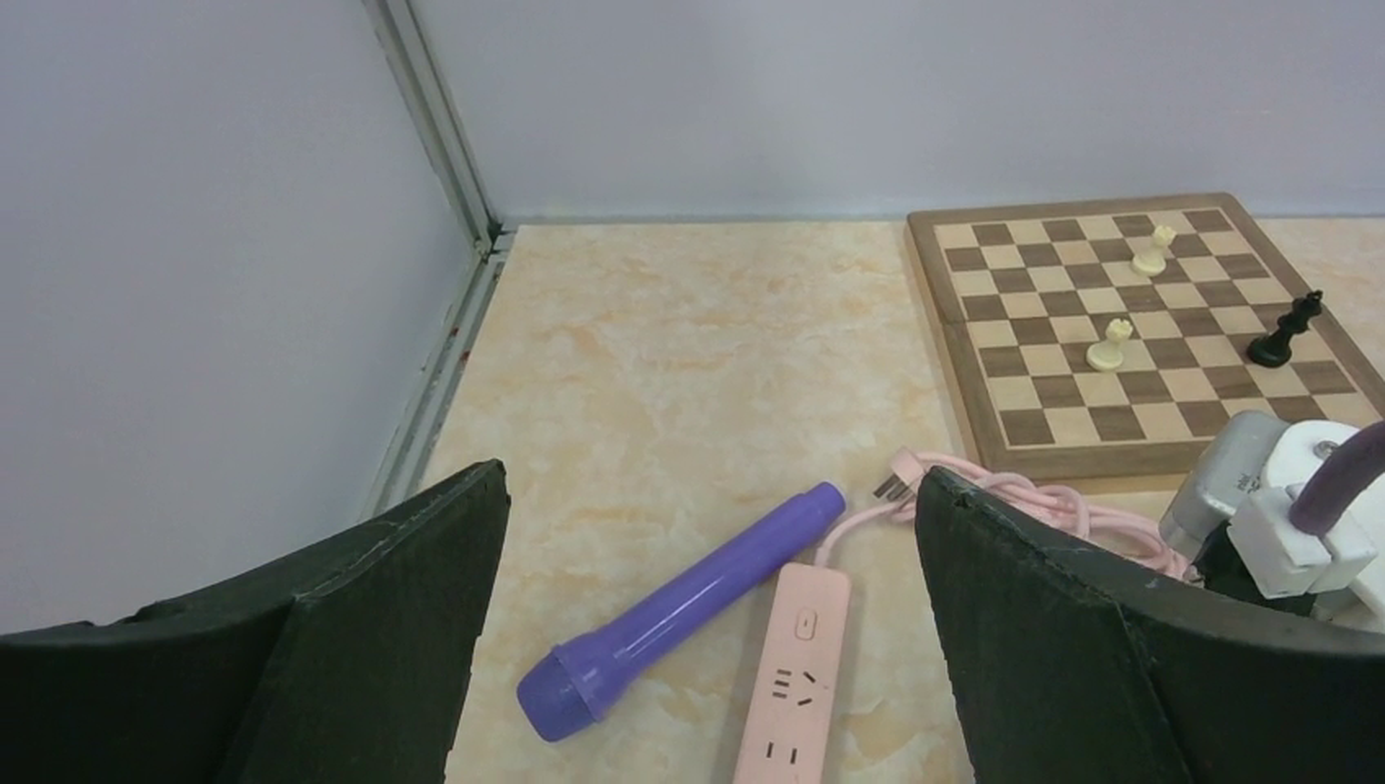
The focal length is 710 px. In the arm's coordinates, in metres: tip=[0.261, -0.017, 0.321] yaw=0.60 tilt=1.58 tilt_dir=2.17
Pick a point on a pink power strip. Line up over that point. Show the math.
Pink power strip: at (801, 660)
Going straight down, the gripper lands: below the picture
Gap right in the picture ~ 0.034 m
Gap up in the picture ~ 0.063 m
Picture right, in the arm's axes = (cos(yaw), sin(yaw)) = (cos(0.60), sin(0.60)) = (0.825, 0.565)
Picture up, in the arm's axes = (-sin(yaw), cos(yaw)) = (-0.565, 0.825)
Move = gap right * picture right + gap up * picture up = 0.034 * (0.825, 0.565) + 0.063 * (-0.565, 0.825) = (-0.008, 0.071) m
Goal = tip + move = (0.261, -0.017) + (-0.008, 0.071) = (0.253, 0.054) m
Length of the move = sqrt((-0.008)**2 + 0.071**2) = 0.071 m
Lined up to begin with (within 0.02 m)? 0.071 >= 0.02, so no
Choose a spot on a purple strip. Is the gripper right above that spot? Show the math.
Purple strip: at (1353, 464)
Going straight down, the gripper lands: below the picture
Gap right in the picture ~ 0.136 m
Gap up in the picture ~ 0.002 m
Picture right, in the arm's axes = (cos(yaw), sin(yaw)) = (cos(0.60), sin(0.60)) = (0.825, 0.565)
Picture up, in the arm's axes = (-sin(yaw), cos(yaw)) = (-0.565, 0.825)
Move = gap right * picture right + gap up * picture up = 0.136 * (0.825, 0.565) + 0.002 * (-0.565, 0.825) = (0.111, 0.078) m
Goal = tip + move = (0.261, -0.017) + (0.111, 0.078) = (0.372, 0.061) m
Length of the move = sqrt(0.111**2 + 0.078**2) = 0.136 m
Lined up (within 0.02 m)? 0.136 >= 0.02, so no
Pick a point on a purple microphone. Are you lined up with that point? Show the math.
Purple microphone: at (574, 685)
Going straight down, the gripper lands: below the picture
Gap right in the picture ~ -0.090 m
Gap up in the picture ~ 0.046 m
Picture right, in the arm's axes = (cos(yaw), sin(yaw)) = (cos(0.60), sin(0.60)) = (0.825, 0.565)
Picture up, in the arm's axes = (-sin(yaw), cos(yaw)) = (-0.565, 0.825)
Move = gap right * picture right + gap up * picture up = -0.090 * (0.825, 0.565) + 0.046 * (-0.565, 0.825) = (-0.100, -0.013) m
Goal = tip + move = (0.261, -0.017) + (-0.100, -0.013) = (0.161, -0.030) m
Length of the move = sqrt((-0.100)**2 + (-0.013)**2) = 0.101 m
Lined up (within 0.02 m)? 0.101 >= 0.02, so no
